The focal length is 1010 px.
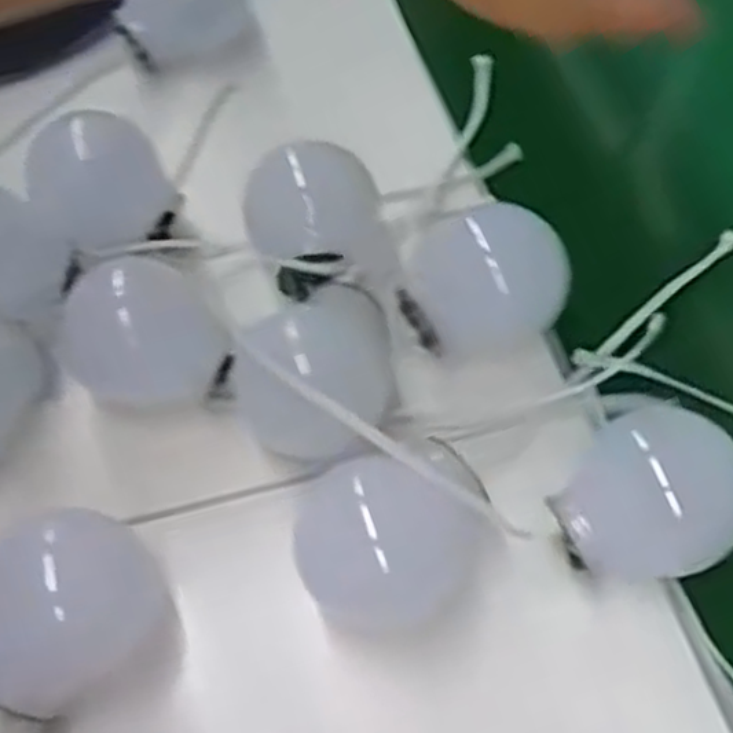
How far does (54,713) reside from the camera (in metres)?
0.35

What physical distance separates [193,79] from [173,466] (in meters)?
0.24

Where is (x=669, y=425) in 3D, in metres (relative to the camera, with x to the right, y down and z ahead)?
(0.108, 0.021, 0.361)

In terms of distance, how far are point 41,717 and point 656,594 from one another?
0.22 m

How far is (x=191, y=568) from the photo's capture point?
0.40 metres

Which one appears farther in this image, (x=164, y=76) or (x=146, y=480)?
(x=164, y=76)

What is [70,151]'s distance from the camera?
1.458ft

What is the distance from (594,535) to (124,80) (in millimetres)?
356

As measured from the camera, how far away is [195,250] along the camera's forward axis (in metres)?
0.46

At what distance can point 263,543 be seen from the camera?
407mm

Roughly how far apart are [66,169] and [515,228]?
0.20m

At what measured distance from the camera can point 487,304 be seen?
0.44 meters

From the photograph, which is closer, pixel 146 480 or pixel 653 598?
pixel 653 598

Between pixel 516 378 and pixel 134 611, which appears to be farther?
pixel 516 378

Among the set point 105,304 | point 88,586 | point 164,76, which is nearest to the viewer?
point 88,586

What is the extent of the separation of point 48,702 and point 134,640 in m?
0.03

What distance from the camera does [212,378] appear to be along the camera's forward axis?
0.42 m

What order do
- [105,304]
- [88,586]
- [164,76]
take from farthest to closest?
[164,76] > [105,304] > [88,586]

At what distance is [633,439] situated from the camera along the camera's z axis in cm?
36.4

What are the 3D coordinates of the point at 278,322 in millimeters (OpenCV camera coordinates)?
(-34, -17, 388)

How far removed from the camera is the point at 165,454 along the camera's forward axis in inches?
16.23

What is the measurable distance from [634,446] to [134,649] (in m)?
0.19

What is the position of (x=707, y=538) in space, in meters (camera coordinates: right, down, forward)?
(0.120, 0.060, 0.358)
